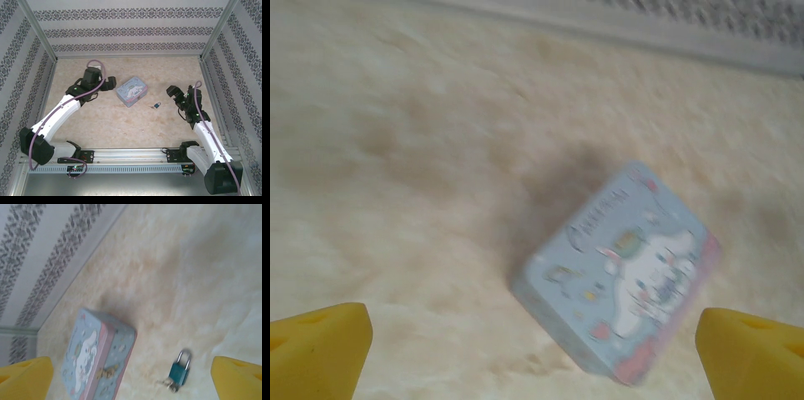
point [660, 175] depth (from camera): 43.6 centimetres
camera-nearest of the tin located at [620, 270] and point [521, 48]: the tin located at [620, 270]
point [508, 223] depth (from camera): 35.0 centimetres
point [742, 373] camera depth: 7.6 centimetres
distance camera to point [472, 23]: 44.2 centimetres
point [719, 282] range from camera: 40.0 centimetres
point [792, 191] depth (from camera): 50.3 centimetres
